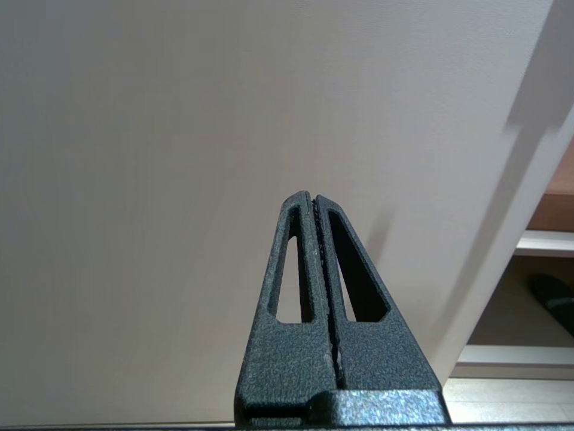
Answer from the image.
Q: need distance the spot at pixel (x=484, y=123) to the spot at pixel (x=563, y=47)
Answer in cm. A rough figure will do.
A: 11 cm.
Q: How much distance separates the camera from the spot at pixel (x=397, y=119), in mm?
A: 477 mm.
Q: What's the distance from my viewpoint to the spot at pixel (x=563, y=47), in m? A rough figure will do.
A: 0.44 m.
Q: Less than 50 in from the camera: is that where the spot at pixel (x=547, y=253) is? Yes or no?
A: Yes.
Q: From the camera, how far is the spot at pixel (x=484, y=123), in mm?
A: 489 mm.
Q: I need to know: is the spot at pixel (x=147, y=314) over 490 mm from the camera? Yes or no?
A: Yes.
